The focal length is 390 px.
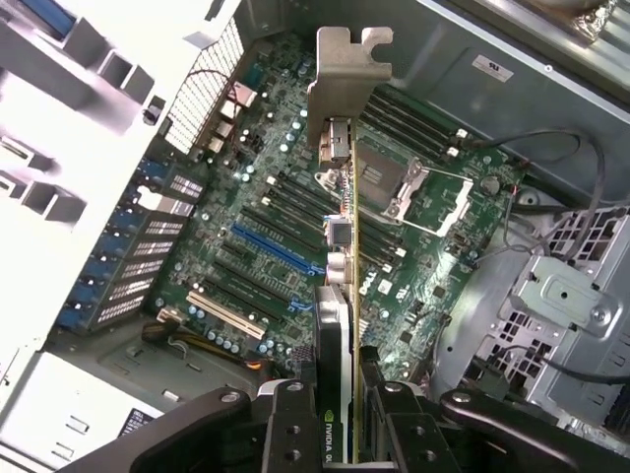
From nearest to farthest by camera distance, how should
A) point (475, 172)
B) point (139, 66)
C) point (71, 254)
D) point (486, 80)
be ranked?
point (71, 254) < point (486, 80) < point (139, 66) < point (475, 172)

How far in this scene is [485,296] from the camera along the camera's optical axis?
42.5 cm

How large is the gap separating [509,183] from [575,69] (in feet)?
0.537

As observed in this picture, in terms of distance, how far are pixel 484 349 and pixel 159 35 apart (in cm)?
49.4

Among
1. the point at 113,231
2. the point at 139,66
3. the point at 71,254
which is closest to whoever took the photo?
the point at 71,254

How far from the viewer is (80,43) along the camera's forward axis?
38.5 cm

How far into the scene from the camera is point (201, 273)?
400 mm

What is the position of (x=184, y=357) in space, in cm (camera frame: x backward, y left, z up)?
(-35.4, 11.9, -10.6)

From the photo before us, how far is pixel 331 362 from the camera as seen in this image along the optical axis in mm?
135

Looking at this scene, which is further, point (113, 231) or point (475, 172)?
point (475, 172)

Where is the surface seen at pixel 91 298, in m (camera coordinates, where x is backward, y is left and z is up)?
(-0.287, 0.166, -0.042)

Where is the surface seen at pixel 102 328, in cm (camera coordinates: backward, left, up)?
(-32.2, 17.7, -7.3)

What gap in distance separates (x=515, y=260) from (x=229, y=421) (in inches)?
16.09

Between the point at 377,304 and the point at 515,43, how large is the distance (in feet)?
0.845

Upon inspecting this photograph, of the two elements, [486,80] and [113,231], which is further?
[486,80]

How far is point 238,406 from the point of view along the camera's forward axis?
0.313ft

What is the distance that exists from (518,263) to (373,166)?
19.3 centimetres

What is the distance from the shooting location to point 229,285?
400mm

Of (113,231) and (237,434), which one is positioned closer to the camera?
(237,434)

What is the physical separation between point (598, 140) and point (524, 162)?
0.090 m

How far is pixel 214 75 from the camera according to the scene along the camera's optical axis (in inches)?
12.80

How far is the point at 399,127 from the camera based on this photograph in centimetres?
40.2

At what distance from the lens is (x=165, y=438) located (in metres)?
0.081
